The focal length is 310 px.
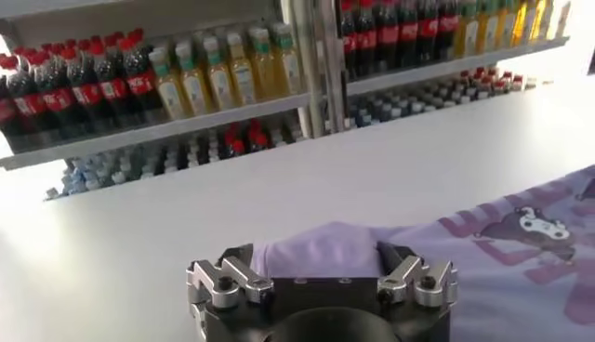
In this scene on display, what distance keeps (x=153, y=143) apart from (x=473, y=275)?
1.147 m

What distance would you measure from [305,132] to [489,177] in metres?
0.922

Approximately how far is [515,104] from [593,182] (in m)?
0.226

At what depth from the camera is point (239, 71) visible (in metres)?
0.892

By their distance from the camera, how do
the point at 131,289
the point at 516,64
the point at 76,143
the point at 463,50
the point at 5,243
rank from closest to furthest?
the point at 131,289
the point at 5,243
the point at 76,143
the point at 463,50
the point at 516,64

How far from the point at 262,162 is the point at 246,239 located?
15.2cm

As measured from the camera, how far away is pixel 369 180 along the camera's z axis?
1.123 feet

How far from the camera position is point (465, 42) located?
1022mm

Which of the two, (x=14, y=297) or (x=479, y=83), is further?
(x=479, y=83)

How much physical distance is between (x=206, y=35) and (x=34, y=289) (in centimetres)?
89.2

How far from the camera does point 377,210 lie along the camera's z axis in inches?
11.63

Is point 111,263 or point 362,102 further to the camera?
point 362,102

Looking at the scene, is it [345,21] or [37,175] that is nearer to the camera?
[345,21]

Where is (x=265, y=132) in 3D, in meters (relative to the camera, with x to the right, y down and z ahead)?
(-0.119, -0.161, 1.139)

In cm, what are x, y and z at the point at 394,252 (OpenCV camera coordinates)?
(6.9, 5.4, 21.8)

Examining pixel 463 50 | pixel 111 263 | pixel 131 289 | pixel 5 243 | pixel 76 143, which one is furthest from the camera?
pixel 463 50

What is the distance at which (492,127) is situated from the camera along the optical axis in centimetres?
41.0

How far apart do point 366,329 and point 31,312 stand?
27.1 cm

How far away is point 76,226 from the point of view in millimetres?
345

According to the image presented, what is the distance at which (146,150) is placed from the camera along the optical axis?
112.6cm

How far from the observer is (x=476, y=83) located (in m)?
1.219

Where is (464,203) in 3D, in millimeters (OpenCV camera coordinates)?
(155, 26, 284)

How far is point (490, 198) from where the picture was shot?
28.5 cm
